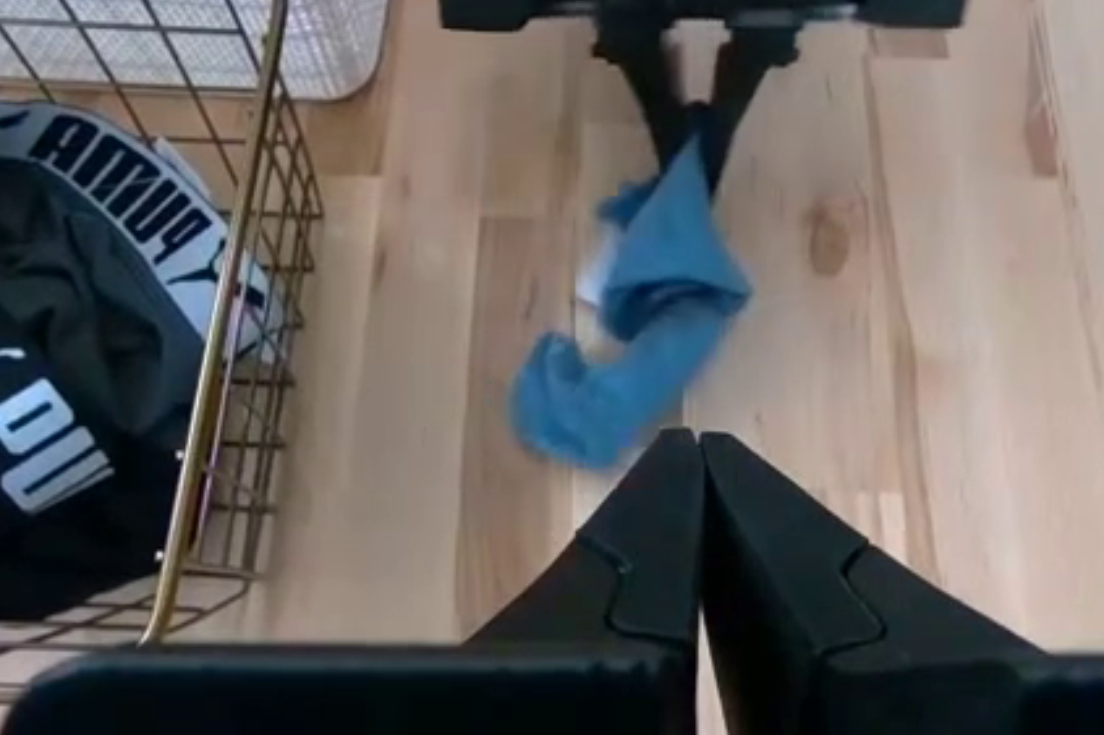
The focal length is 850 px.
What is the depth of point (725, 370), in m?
0.36
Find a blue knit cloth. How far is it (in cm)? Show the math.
Pixel: (678, 291)
Edge pixels: (572, 461), (706, 189)
Size in the image = √((706 − 572)² + (461 − 189)²) = 303 px
True size ≈ 11.8 cm
Distance = focal length × true size ÷ size in the image = 850 × 11.8 ÷ 303 = 33.1 cm
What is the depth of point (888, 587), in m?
0.07
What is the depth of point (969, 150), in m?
0.40
